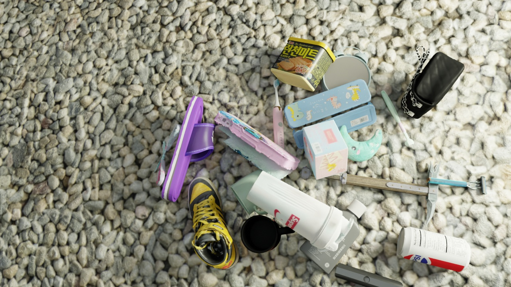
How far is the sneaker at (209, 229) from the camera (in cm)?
86.1
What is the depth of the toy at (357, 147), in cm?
88.4
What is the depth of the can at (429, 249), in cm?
79.7
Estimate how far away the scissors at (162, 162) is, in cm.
91.4
